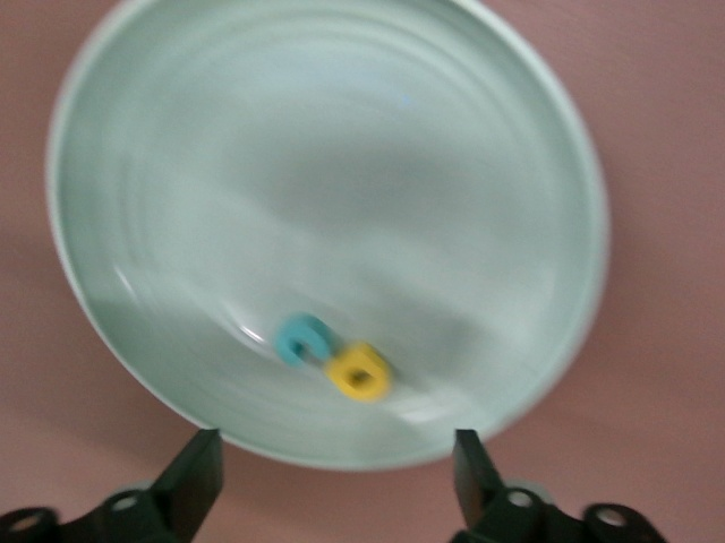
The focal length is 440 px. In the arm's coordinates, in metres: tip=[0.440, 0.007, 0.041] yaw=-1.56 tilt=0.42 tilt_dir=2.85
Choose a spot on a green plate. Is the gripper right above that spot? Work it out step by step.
Green plate: at (327, 157)
Where the gripper would land: (353, 375)
Offset right in the image ≈ -0.008 m
Offset up in the image ≈ 0.095 m
Image right, in the arm's axes = (cos(yaw), sin(yaw)) = (cos(-1.56), sin(-1.56)) = (0.011, -1.000)
Image up, in the arm's axes = (-sin(yaw), cos(yaw)) = (1.000, 0.011)
Move = offset right × image right + offset up × image up = -0.008 × (0.011, -1.000) + 0.095 × (1.000, 0.011) = (0.095, 0.009) m
Target = tip + move = (0.440, 0.007) + (0.095, 0.009) = (0.535, 0.016) m
Distance to move = √(0.095² + 0.009²) = 0.095 m
Lined up (within 0.02 m)? 0.095 ≥ 0.02, so no
